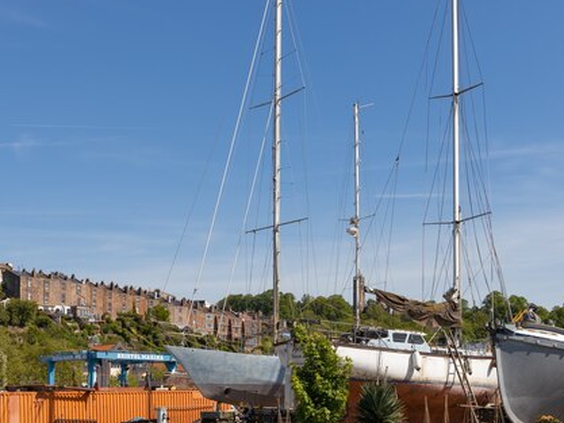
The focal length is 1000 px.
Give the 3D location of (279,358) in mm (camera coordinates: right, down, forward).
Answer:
(-94, 5299, 35971)

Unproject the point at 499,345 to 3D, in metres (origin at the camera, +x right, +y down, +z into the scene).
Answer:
(6.52, 4.01, 29.75)

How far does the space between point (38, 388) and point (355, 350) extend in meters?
13.7

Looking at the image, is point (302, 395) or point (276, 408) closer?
point (302, 395)

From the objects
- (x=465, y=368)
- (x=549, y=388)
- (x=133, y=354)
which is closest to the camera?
(x=549, y=388)

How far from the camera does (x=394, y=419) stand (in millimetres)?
28227

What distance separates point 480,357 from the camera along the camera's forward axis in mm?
36705

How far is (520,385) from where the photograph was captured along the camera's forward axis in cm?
2952

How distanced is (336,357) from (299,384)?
1737 mm

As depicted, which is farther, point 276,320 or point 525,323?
point 276,320

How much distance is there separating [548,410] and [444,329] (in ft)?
21.8

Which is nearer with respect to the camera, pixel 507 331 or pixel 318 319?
pixel 507 331

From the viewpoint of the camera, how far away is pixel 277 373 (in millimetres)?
36384

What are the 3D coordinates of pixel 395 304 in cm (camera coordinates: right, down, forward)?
(421, 346, 3691)

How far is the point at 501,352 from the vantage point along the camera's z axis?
29.8 meters

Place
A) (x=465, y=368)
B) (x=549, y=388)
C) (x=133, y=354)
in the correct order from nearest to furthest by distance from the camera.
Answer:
(x=549, y=388)
(x=465, y=368)
(x=133, y=354)

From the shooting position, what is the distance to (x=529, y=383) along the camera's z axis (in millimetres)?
29495

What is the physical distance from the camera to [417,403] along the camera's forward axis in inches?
1412

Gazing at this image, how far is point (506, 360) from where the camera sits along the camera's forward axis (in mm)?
29713

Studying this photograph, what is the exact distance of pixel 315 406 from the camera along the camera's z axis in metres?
30.7

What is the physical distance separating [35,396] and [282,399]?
9647 mm

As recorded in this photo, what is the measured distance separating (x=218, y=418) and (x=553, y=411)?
43.9 ft

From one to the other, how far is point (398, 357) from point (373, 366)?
3.73 ft
